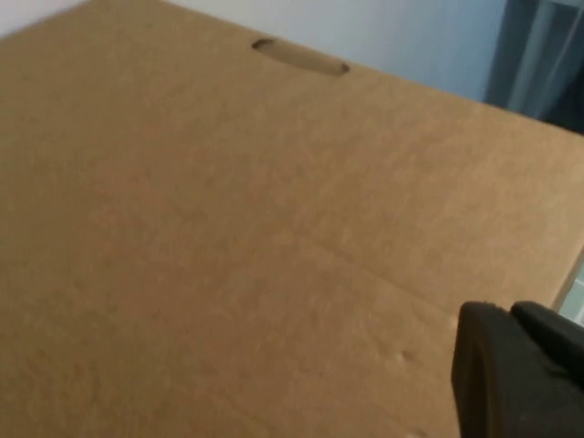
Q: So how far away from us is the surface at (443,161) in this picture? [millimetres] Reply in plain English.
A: In this image, the depth of the surface at (443,161) is roughly 268 millimeters.
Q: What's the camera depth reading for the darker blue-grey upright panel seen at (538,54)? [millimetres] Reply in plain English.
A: From the lens, the darker blue-grey upright panel seen at (538,54) is about 1096 millimeters away.
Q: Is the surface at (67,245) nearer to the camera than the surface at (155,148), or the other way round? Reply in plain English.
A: Of the surface at (155,148) and the surface at (67,245), the one in front from the camera's view is the surface at (67,245).
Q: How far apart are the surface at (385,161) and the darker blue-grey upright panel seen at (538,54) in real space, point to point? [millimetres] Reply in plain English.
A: The Euclidean distance from the surface at (385,161) to the darker blue-grey upright panel seen at (538,54) measures 981 millimeters.
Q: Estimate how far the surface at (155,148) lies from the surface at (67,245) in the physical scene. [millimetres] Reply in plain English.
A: The surface at (155,148) lies at a distance from the surface at (67,245) of about 69 millimeters.
